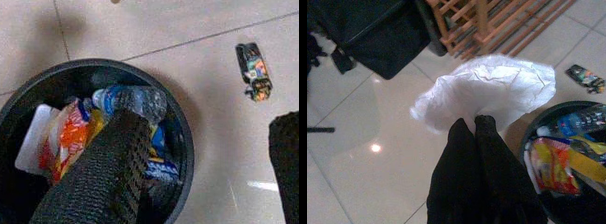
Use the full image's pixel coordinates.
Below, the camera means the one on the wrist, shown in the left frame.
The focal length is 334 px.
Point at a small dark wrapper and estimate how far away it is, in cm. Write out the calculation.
Location: (253, 72)
Opposite edges: (248, 43), (261, 99)
Span in pixels = √((261 − 248)² + (99 − 43)²) = 57 px
Physical span ≈ 12.0 cm
Distance from the camera = focal length × physical span ÷ span in pixels = 334 × 12.0 ÷ 57 = 70.3 cm
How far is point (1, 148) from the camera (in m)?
0.436
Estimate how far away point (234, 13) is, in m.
0.720
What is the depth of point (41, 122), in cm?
47.7
